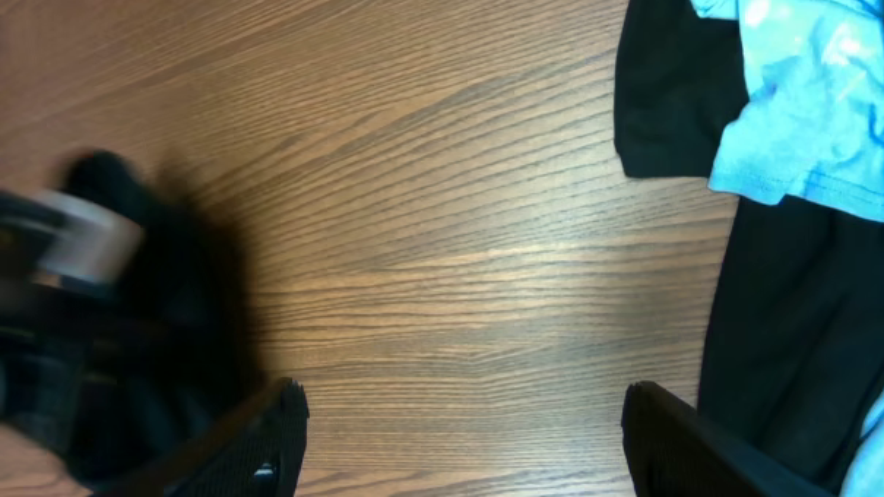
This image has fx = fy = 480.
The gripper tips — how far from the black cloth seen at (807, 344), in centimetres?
27.5 centimeters in a straight line.

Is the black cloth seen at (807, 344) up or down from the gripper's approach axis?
Move down.

